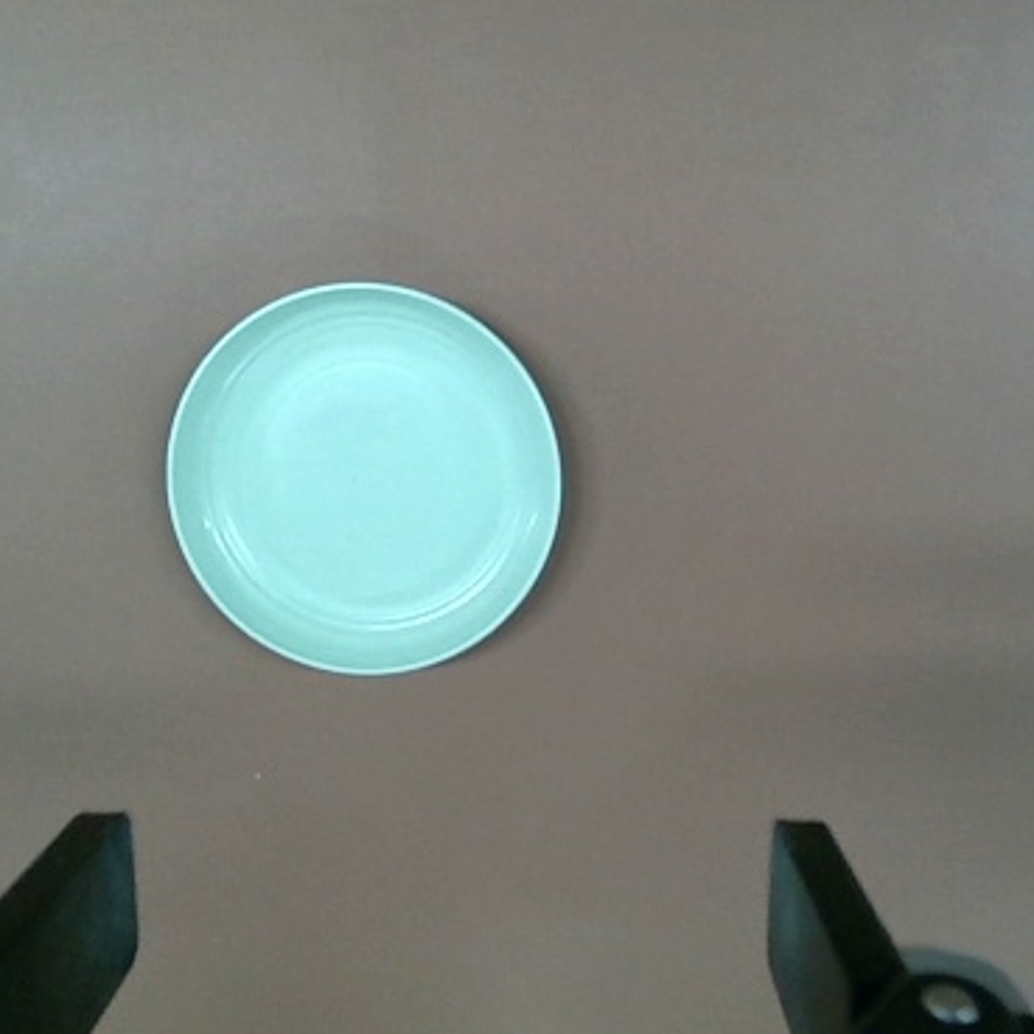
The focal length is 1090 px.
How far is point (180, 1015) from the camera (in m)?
0.613
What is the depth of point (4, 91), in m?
0.550
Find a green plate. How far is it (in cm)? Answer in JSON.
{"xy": [362, 460], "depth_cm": 56.4}
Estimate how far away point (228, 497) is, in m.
0.565
